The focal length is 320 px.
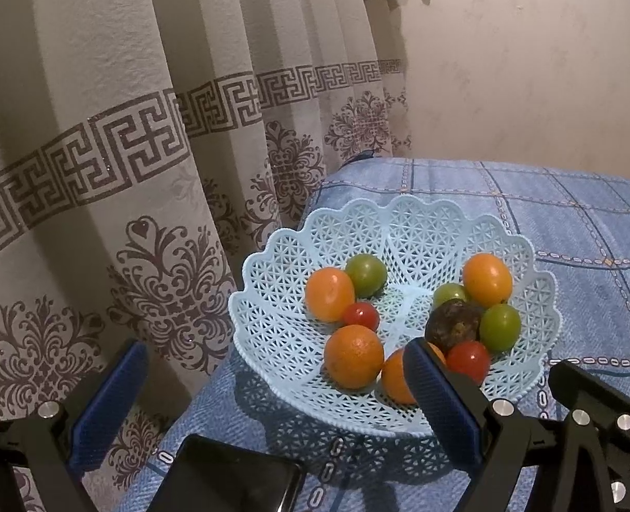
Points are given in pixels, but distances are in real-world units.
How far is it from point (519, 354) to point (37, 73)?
33.1 centimetres

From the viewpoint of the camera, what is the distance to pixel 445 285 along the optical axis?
223mm

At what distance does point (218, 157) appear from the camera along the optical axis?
0.282 m

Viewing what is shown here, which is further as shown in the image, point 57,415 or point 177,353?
point 177,353

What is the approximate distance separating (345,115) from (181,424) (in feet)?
1.918

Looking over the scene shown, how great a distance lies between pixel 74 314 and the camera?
195 millimetres

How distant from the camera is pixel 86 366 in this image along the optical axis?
204 millimetres

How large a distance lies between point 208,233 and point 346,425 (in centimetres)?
16.0

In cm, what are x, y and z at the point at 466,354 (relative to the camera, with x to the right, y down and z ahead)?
(8.8, 5.5, 16.2)

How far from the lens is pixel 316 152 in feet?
1.428

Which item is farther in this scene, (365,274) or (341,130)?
(341,130)

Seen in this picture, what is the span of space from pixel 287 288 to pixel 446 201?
0.512 ft

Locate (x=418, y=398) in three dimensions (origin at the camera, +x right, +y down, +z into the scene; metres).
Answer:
(0.038, 0.050, 0.101)

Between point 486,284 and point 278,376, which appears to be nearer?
point 278,376

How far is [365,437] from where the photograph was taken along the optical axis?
0.161 m

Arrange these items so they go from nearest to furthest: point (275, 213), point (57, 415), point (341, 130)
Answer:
point (57, 415) → point (275, 213) → point (341, 130)

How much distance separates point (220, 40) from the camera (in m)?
0.223

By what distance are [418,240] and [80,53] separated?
29.2 centimetres

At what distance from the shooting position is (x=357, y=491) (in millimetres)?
136

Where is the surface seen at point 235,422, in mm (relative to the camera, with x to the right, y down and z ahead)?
(-47, 105, 176)

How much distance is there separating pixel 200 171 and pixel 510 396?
0.316m

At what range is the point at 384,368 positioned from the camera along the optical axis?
6.75 inches

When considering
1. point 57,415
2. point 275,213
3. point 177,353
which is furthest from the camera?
point 275,213
